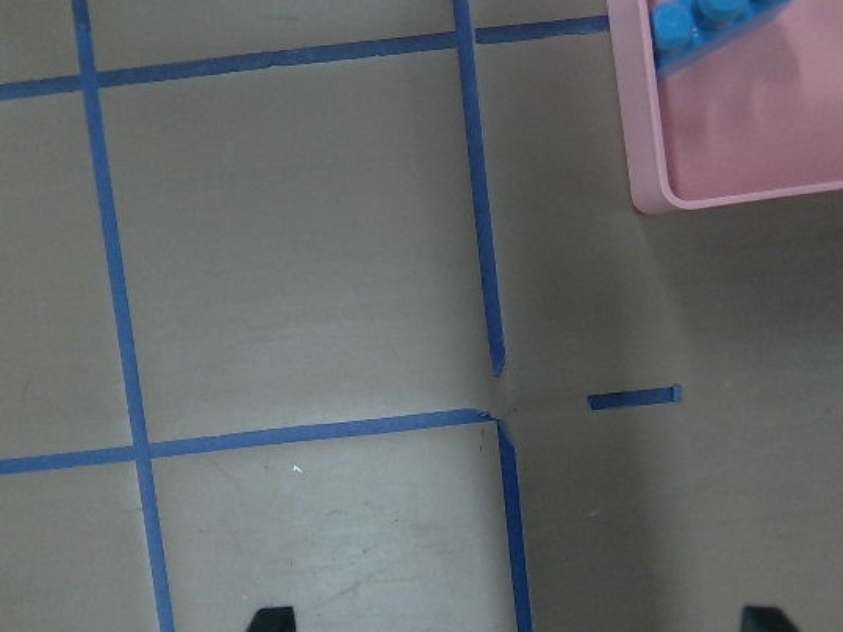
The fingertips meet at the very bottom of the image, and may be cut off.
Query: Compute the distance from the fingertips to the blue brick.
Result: 0.365 m
